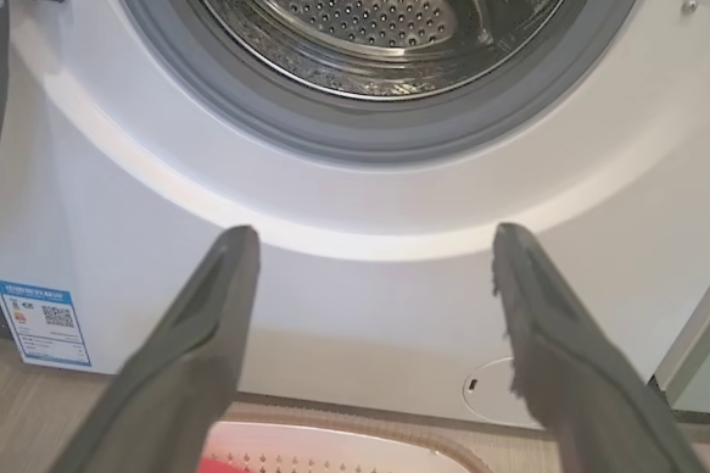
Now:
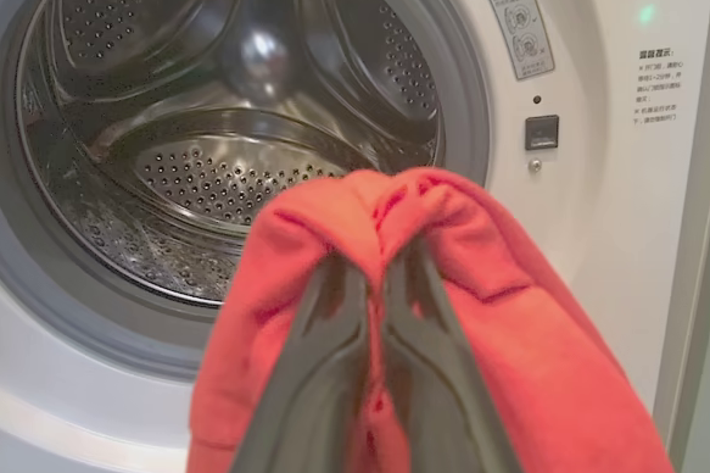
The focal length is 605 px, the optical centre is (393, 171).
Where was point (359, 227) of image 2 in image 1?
moved
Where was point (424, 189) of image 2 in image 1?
moved
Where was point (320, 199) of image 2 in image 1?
moved
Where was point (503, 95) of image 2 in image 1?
out of view
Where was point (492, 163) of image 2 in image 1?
out of view
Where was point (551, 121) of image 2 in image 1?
out of view
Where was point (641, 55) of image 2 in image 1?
out of view
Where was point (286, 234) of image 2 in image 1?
moved
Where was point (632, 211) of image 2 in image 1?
out of view
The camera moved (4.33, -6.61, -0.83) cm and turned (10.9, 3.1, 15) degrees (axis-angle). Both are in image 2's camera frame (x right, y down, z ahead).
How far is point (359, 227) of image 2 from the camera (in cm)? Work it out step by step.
Same point in image 1: it moved, so can't triangulate
Depth ≈ 9.8 cm
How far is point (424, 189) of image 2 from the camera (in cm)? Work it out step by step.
Same point in image 1: it moved, so can't triangulate
Depth ≈ 10.7 cm
